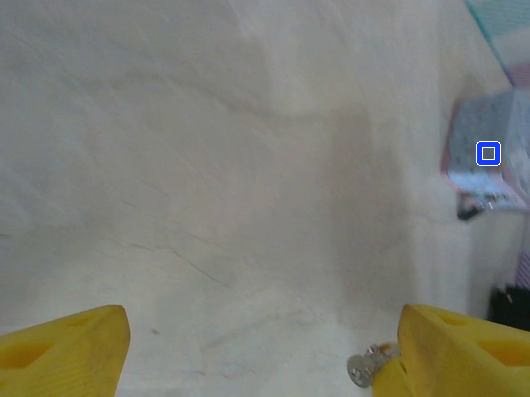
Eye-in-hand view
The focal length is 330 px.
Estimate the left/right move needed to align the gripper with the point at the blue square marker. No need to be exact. right 12 inches
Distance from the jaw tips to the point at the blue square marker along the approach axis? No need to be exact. 13 inches
